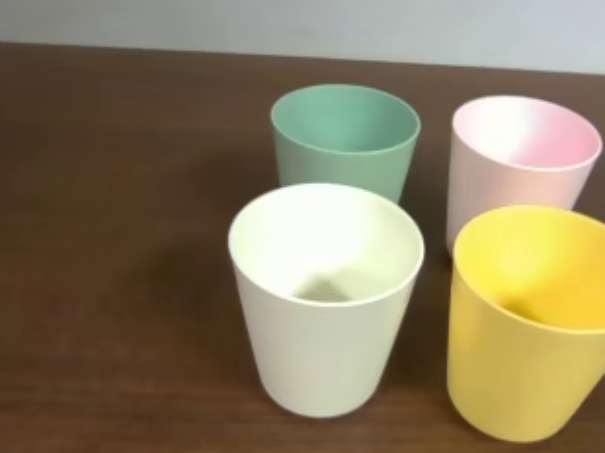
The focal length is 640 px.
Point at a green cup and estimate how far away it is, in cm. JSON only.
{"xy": [344, 125], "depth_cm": 36.9}
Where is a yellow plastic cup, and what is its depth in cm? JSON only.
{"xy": [557, 284], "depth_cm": 29.0}
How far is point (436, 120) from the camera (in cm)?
51.6
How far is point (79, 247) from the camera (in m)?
0.378
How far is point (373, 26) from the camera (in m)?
0.583
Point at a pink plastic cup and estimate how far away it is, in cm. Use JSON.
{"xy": [527, 145], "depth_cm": 36.2}
